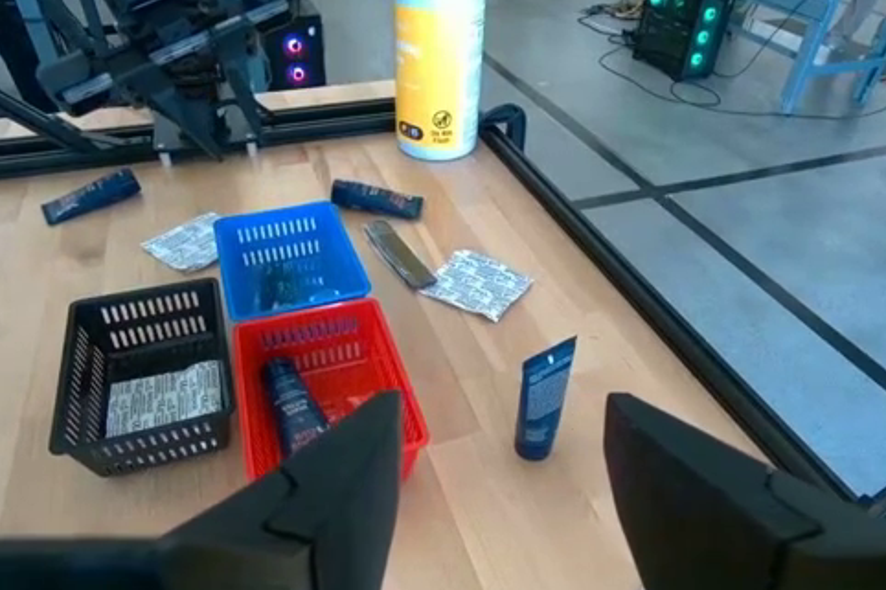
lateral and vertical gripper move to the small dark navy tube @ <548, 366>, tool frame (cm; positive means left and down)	(-5.0, 10.9)
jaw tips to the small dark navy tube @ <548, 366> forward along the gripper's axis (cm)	25.1
